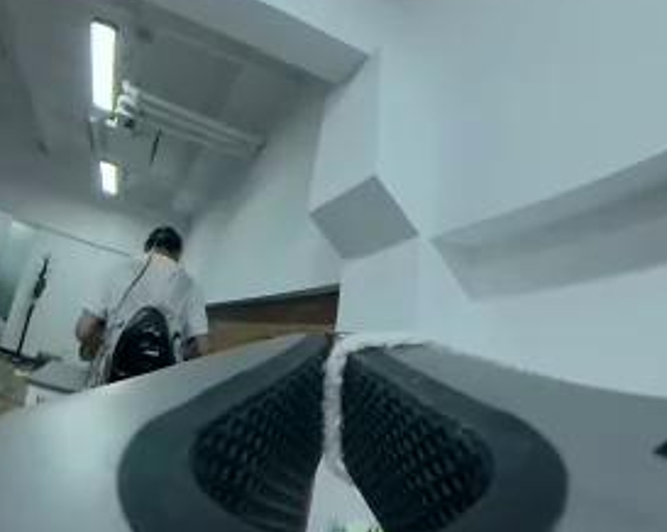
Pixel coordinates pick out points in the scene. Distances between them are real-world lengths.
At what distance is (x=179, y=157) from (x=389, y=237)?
425.3 cm

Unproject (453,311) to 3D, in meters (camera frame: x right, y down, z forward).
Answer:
(0.321, 0.130, 1.008)

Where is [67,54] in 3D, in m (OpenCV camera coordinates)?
(-2.852, -2.041, 2.908)

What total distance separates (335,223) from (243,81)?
225.7cm

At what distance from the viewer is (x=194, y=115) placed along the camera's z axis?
296.1 cm

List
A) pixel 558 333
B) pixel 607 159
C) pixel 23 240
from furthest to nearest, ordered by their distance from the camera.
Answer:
pixel 23 240 → pixel 558 333 → pixel 607 159

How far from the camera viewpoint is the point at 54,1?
2.202m

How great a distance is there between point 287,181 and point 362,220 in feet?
4.613

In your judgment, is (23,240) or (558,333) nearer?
(558,333)

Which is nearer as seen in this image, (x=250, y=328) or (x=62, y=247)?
(x=250, y=328)

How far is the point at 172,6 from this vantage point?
40.47 inches

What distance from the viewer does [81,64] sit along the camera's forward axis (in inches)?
120.59

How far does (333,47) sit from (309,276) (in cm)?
103.0

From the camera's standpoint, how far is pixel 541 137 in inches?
28.76

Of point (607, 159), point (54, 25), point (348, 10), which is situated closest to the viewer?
point (607, 159)

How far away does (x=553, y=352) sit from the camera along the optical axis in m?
0.809

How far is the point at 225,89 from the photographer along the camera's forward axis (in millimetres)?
3095

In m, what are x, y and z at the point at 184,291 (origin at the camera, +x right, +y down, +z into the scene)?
(-0.658, 0.134, 1.620)

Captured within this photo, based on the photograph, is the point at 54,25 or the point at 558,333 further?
the point at 54,25

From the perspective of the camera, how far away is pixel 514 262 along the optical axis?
94.6 centimetres

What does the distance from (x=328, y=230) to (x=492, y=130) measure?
2.119ft

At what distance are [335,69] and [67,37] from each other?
3.308 meters

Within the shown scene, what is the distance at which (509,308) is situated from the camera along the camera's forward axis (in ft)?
3.078
